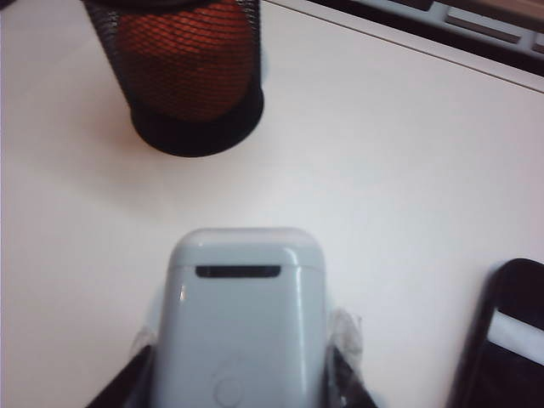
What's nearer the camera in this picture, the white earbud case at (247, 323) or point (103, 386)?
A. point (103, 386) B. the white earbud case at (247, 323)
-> B
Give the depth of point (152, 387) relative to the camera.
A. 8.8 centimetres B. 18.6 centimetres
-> A
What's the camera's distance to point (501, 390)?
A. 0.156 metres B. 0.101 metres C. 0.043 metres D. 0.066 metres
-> A
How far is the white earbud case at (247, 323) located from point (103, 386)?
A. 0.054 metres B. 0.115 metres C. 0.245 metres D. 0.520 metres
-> B
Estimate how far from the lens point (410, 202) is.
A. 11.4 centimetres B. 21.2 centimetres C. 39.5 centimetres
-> B
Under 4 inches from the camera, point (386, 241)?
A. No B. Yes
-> A
